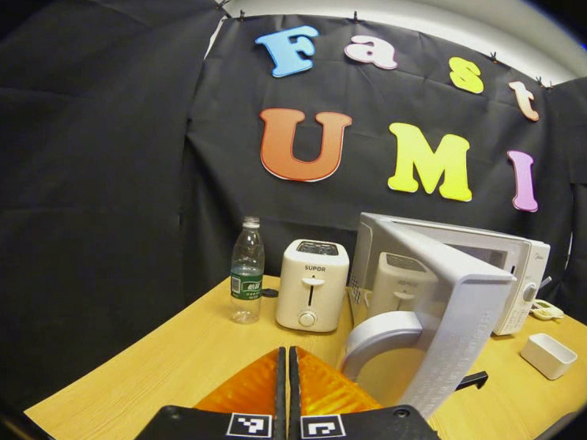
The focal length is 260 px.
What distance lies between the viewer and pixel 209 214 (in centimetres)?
81.2

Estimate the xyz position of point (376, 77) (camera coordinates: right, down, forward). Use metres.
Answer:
(0.313, -0.624, 0.786)

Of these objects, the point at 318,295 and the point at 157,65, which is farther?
the point at 157,65

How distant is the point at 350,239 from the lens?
0.793m

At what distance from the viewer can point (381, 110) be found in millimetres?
793

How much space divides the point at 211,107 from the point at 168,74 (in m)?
0.221

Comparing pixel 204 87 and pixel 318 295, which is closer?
pixel 318 295

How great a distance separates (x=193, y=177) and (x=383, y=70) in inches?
33.48

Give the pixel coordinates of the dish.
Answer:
(548, 355)

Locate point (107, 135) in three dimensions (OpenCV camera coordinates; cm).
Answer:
(-49.1, -26.6, 49.9)

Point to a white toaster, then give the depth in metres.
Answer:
(310,283), 0.394 metres

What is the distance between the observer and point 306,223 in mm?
791

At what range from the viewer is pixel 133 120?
0.565m

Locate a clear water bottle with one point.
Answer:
(246, 278)

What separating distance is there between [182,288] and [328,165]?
2.308ft

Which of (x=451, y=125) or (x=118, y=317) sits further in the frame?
(x=451, y=125)

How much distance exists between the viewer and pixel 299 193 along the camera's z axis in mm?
796

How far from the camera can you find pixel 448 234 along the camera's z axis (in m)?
0.358

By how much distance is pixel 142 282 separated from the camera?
2.174ft

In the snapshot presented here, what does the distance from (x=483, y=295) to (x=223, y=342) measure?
37.1 cm
